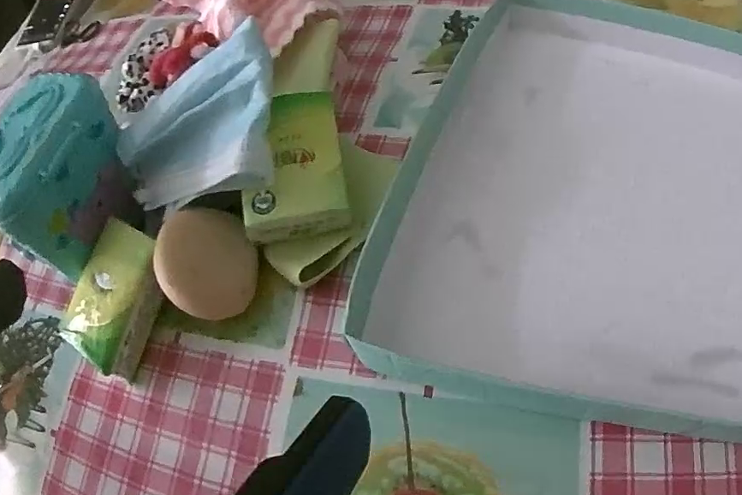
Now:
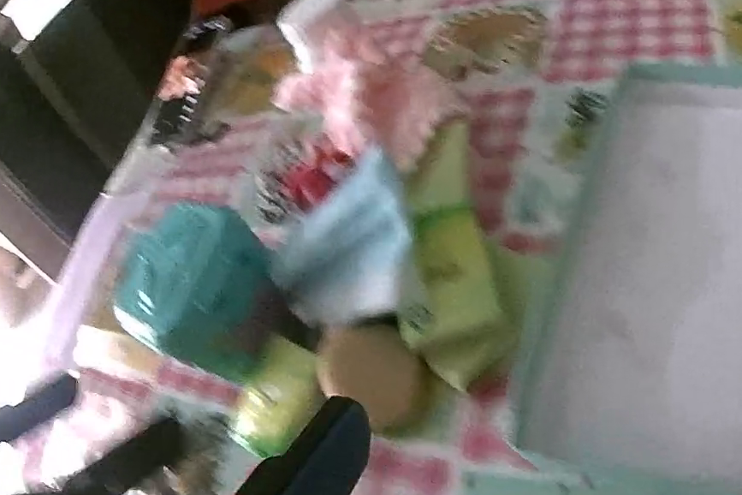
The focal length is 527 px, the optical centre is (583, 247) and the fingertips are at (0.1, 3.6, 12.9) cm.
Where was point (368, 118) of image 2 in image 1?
[242, 5]
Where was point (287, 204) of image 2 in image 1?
[148, 89]
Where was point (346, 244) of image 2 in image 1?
[199, 112]
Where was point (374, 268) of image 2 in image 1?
[224, 139]
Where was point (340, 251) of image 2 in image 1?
[192, 119]
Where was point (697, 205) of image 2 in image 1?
[563, 127]
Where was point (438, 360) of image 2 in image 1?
[277, 253]
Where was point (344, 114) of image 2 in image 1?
[220, 3]
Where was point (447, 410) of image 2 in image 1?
[281, 310]
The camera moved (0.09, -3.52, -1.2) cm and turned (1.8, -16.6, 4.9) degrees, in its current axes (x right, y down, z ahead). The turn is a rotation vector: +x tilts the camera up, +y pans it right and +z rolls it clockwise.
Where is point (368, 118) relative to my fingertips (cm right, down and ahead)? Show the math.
Same point in image 1: (242, 5)
Lens distortion: too large to triangulate
Depth ≈ 27.7 cm
Right of the camera ≈ -12.3 cm
Down from the camera ≈ -7.4 cm
From the fingertips = (right, down, depth) − fingertips = (-12.3, -7.4, 27.7) − (0.1, 3.6, 12.9) = (-12.4, -11.0, 14.8) cm
If I closed now, would that point be between the fingertips? no
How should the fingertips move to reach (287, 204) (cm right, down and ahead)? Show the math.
Same point in image 1: (148, 89)
Lens distortion: too large to triangulate
Depth ≈ 28.3 cm
Right of the camera ≈ -18.0 cm
Down from the camera ≈ -2.6 cm
From the fingertips = (right, down, depth) − fingertips = (-18.0, -2.6, 28.3) − (0.1, 3.6, 12.9) = (-18.1, -6.2, 15.4) cm
If I closed now, would that point be between the fingertips? no
